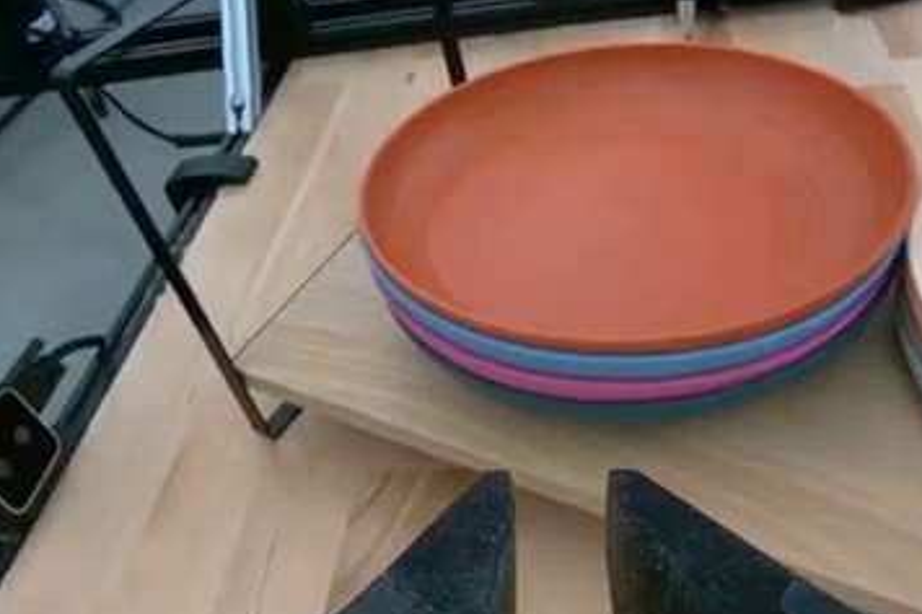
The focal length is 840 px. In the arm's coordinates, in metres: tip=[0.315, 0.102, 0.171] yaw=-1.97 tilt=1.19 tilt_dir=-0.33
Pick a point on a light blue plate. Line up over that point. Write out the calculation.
Light blue plate: at (721, 356)
Where the gripper would land: below the picture
Error right in the picture ≈ 0.042 m
Error up in the picture ≈ 0.117 m
Picture right, in the arm's axes = (cos(yaw), sin(yaw)) = (cos(-1.97), sin(-1.97)) = (-0.389, -0.921)
Picture up, in the arm's axes = (-sin(yaw), cos(yaw)) = (0.921, -0.389)
Move = error right · picture right + error up · picture up = 0.042 · (-0.389, -0.921) + 0.117 · (0.921, -0.389) = (0.091, -0.084) m
Goal = tip + move = (0.315, 0.102) + (0.091, -0.084) = (0.406, 0.018) m
Distance to move = √(0.091² + (-0.084)²) = 0.124 m
Lined up before the move (within 0.02 m)? 0.124 ≥ 0.02, so no
